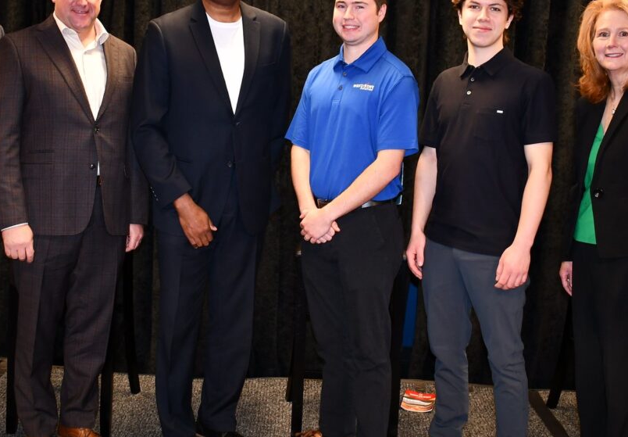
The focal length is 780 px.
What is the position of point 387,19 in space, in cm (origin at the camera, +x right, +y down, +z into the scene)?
(35, -97, 380)

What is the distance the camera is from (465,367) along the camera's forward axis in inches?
113

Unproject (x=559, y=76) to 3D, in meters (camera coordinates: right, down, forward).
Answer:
(1.18, -0.69, 3.83)

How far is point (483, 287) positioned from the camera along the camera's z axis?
2.62m

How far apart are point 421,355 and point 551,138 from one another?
1780 mm

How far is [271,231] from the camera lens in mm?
3862

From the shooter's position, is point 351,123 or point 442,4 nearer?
point 351,123

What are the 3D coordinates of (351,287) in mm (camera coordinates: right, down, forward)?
(128, 234, 2655)

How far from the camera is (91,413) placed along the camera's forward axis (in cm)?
292

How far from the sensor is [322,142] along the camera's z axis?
2.67m

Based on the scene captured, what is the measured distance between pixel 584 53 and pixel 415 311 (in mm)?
1780

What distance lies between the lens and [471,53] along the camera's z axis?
266 cm

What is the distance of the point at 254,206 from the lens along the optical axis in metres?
2.79

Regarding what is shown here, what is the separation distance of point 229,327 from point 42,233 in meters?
0.76

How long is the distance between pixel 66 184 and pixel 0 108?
34 centimetres

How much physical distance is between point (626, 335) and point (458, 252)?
0.58 meters

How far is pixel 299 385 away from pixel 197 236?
0.79 m

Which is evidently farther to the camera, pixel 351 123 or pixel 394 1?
pixel 394 1

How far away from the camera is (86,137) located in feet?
8.79

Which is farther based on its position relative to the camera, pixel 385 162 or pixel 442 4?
pixel 442 4

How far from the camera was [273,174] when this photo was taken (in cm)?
292
